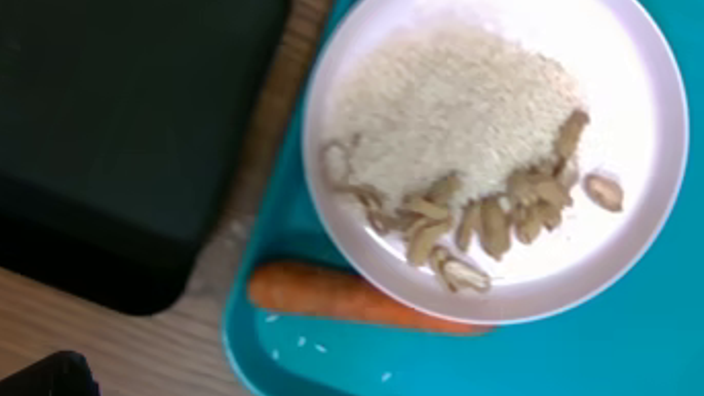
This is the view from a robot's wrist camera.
The actual distance between the spot at pixel column 68, row 120 and the spot at pixel column 44, row 347 is close to 0.128 metres.
The spot at pixel column 429, row 236 has a depth from the camera of 0.336 metres.
In this image, the depth of the spot at pixel column 534, row 341 is roughly 0.361 metres.
The distance separating the spot at pixel column 429, row 236 and the spot at pixel column 232, row 370 is roughly 0.124 metres.
The distance from the camera to the spot at pixel column 44, row 347 minus the distance to the spot at pixel column 405, row 109 comes out to 0.059 metres.
